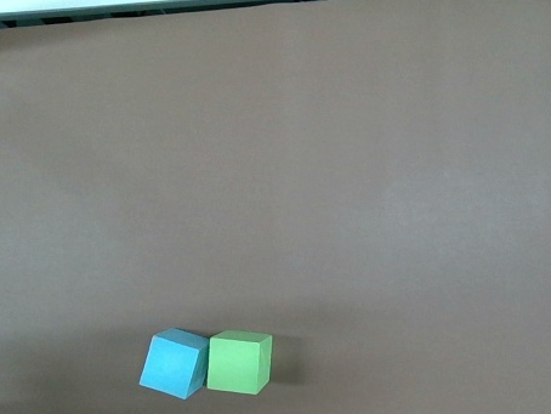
Operator: The green foam cube at (239, 353) narrower than 1.5 in? Answer in JSON.
Robot: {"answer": false}
Operator: In the wrist camera's frame, what's the left/right, up/down and forward/back translation from the blue block at (177, 356) to the green foam cube at (239, 353)? (in inches) Roughly is fine. Positive means right and down and forward. Answer in JSON.
Robot: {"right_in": 3, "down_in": 0, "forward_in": 0}
